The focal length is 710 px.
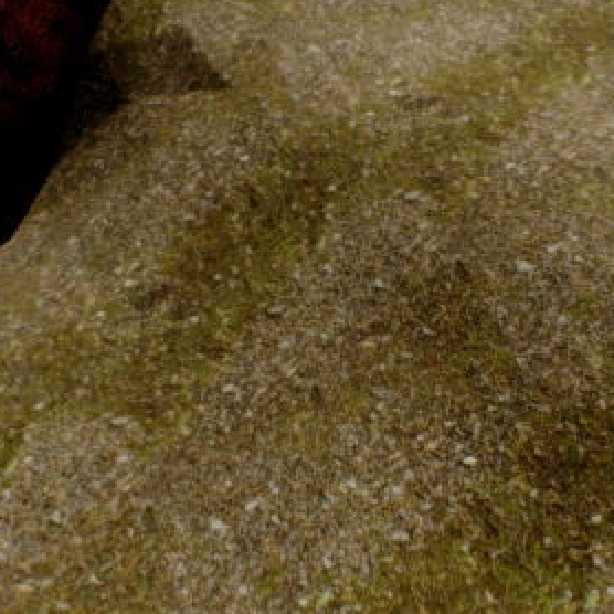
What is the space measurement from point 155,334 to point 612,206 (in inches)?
158

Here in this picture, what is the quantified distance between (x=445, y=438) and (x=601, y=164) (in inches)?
106

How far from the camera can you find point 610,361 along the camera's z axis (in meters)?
5.05

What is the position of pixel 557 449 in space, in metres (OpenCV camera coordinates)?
(1.83, 1.01, 5.06)

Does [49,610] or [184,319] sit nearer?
[49,610]

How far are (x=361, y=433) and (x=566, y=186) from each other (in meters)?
2.65

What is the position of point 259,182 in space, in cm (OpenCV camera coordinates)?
(-41, -117, 646)

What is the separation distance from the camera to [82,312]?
661 cm

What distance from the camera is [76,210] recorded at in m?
7.43

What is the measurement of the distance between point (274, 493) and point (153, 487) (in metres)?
0.95

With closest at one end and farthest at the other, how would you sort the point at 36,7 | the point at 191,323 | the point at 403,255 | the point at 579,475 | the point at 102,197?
1. the point at 579,475
2. the point at 403,255
3. the point at 191,323
4. the point at 102,197
5. the point at 36,7

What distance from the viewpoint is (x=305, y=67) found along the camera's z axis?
689 centimetres

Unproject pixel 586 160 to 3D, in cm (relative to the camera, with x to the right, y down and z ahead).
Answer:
(243, -128, 578)

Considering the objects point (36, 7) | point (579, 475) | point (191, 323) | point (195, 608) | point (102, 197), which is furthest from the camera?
point (36, 7)

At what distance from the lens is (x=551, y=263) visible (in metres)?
5.37

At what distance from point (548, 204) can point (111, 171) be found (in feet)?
14.4

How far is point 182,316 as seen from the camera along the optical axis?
248 inches

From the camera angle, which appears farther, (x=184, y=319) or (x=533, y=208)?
(x=184, y=319)

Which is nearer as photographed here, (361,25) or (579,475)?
(579,475)

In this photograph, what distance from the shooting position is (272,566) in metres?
5.30

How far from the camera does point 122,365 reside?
20.5ft

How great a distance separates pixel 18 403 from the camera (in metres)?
6.31

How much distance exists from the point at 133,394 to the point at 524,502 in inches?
126
